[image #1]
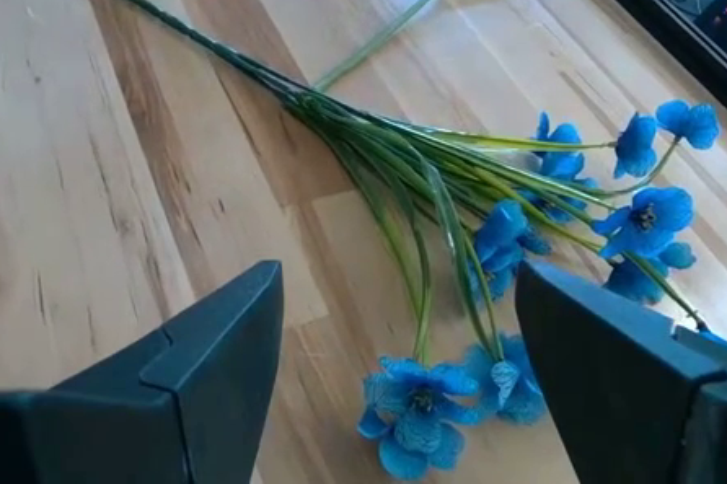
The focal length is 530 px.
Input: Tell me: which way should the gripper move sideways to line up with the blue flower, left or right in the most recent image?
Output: right
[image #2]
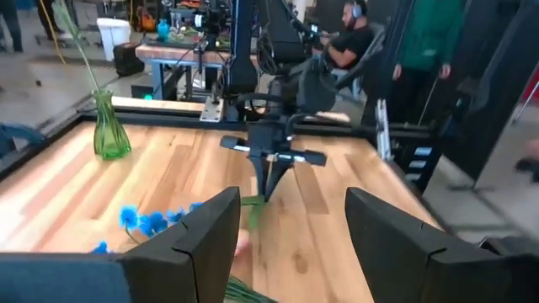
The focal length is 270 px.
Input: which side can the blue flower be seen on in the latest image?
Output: left
